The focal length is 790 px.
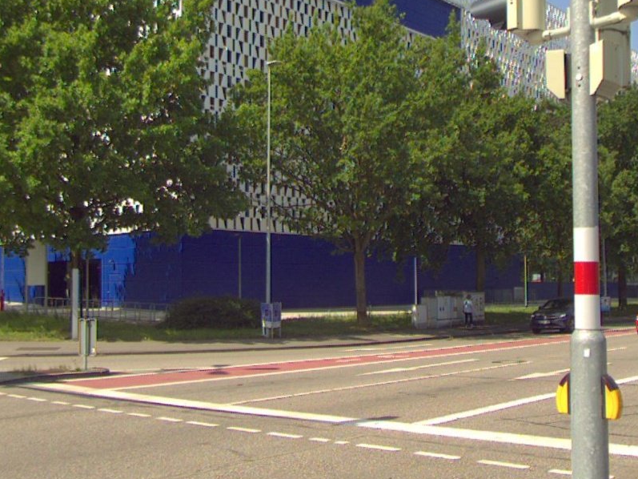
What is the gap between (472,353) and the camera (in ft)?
62.8

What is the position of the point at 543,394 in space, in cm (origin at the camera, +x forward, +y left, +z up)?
(1106, -307, -205)

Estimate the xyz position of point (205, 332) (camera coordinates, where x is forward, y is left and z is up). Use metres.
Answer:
(27.28, 3.98, -3.15)

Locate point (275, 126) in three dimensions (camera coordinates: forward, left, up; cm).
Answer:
(3186, 177, 435)

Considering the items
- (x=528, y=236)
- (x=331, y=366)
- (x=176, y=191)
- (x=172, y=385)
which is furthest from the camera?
(x=528, y=236)

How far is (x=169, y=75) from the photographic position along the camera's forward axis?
27.4 metres

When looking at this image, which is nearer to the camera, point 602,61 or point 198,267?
point 602,61

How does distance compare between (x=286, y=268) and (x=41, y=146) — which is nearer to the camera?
(x=41, y=146)

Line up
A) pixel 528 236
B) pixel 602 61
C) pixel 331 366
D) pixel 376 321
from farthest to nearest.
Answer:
pixel 528 236
pixel 376 321
pixel 331 366
pixel 602 61

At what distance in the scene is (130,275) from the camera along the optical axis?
1889 inches

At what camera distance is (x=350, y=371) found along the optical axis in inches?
604

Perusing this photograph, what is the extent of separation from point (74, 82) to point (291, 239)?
2865 centimetres

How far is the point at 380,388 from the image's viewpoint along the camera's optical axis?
12159 millimetres

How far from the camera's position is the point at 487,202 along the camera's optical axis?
123 ft

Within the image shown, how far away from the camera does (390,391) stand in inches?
473

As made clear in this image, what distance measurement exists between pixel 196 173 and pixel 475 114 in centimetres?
1541

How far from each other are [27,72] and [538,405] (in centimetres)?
2405

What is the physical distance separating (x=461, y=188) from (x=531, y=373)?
2452 centimetres

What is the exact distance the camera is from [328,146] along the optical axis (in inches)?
1259

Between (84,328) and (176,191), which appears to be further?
(176,191)

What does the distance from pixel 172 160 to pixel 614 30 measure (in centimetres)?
2951

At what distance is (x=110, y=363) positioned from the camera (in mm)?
16972

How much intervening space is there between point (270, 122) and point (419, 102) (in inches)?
241
